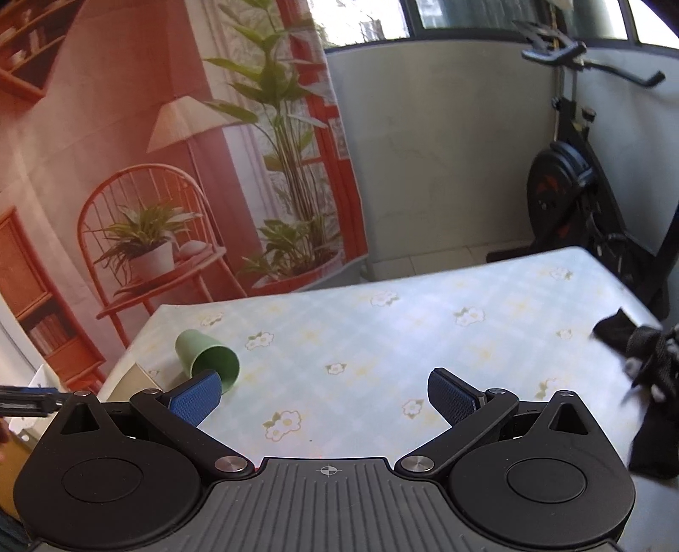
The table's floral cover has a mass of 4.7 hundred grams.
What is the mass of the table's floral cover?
4.7 hundred grams
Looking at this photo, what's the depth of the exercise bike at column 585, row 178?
~27.4 inches
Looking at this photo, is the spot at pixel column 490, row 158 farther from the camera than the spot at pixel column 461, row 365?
yes
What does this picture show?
A black two-jawed gripper faces a table with a pale floral cover and a green cup on it, with an exercise bike and a printed backdrop of a room with plants behind.
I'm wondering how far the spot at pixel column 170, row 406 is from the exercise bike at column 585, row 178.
~44.7 inches
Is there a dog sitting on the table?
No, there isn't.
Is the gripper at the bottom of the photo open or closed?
The gripper is open.
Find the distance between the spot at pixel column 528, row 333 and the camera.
~13.4 inches
